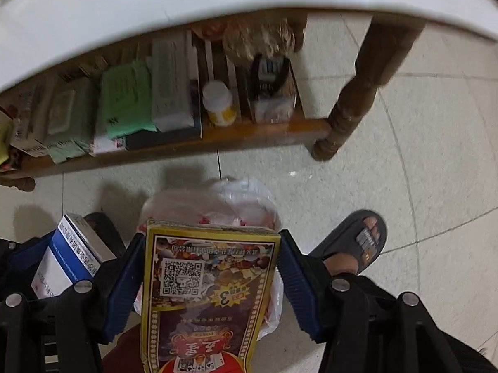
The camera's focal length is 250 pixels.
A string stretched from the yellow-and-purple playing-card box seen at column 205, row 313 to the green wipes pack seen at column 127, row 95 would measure 16.5 inches.
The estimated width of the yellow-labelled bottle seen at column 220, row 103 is 1.8 inches.
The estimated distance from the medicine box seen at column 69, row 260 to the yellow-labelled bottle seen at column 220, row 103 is 12.2 inches.
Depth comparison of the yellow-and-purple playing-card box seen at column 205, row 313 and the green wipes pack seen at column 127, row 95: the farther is the green wipes pack.
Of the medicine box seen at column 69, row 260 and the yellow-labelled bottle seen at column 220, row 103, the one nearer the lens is the medicine box.
